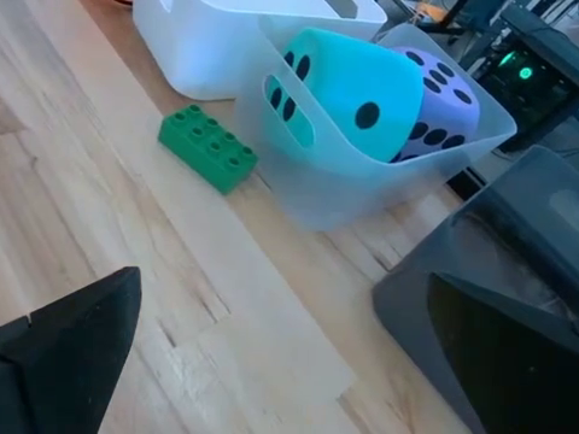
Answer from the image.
Operator: Where does the green brick at column 206, row 146 sit, left or right, with respect to the gripper?
Robot: left
Operator: How far should the end effector advance along its axis to be level with the teal dotted die at column 362, row 80?
Robot: 15.3 centimeters
Operator: Robot self-check: advance 7.4 centimeters in gripper direction; still short of the white bin at column 333, row 185?
Robot: yes
Operator: For alignment with the teal dotted die at column 362, row 80, how should the TCP move sideways and vertically in the tool frame?
Robot: right: 5.7 centimeters, up: 5.1 centimeters
Operator: Compared with the jaws, is the white bin at column 333, row 185 on the left or the right?
Robot: right
